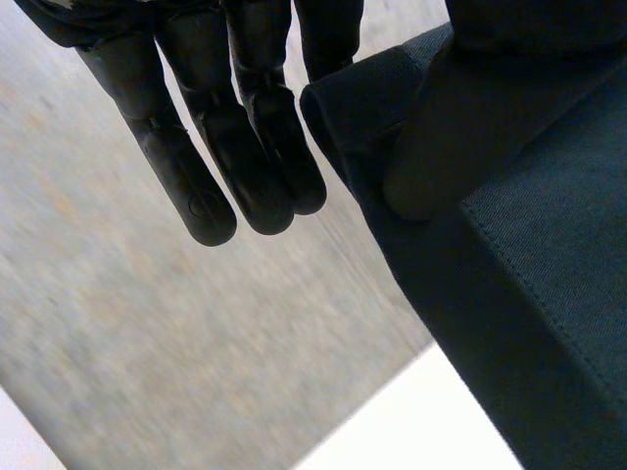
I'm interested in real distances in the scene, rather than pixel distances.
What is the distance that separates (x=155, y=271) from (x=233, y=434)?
0.306 m

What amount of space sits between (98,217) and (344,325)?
1.514 feet

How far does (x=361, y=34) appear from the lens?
76.3cm

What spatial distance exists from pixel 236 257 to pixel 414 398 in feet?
1.277

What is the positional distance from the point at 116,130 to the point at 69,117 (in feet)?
0.250

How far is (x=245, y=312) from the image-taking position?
670mm

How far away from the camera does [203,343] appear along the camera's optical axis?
2.135 ft

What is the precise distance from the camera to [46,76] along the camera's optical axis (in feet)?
2.095

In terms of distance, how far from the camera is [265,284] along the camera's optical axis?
0.681 metres

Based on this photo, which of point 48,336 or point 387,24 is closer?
point 48,336

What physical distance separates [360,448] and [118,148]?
64.4cm

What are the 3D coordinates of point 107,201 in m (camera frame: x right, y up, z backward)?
(-0.347, 0.062, -0.640)

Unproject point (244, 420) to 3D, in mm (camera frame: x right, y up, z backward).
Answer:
(-120, -311, -653)

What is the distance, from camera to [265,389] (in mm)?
665

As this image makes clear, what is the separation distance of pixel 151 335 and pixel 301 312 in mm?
254

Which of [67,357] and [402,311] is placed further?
[402,311]

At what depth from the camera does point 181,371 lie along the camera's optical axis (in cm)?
64.0

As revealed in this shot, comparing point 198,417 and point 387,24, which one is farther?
point 387,24

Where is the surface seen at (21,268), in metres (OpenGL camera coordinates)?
(-0.466, -0.048, -0.605)

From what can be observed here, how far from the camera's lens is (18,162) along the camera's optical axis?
61.8 cm

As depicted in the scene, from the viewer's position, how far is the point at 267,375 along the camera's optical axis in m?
0.668
